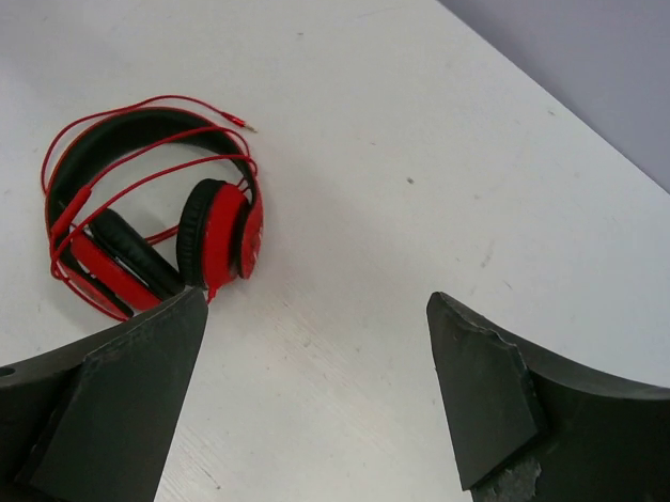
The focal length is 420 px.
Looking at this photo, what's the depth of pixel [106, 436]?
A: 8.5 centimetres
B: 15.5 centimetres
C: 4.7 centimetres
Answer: A
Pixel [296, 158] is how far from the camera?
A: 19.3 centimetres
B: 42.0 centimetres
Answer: B
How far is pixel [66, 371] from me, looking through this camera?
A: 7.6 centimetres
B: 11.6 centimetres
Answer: A
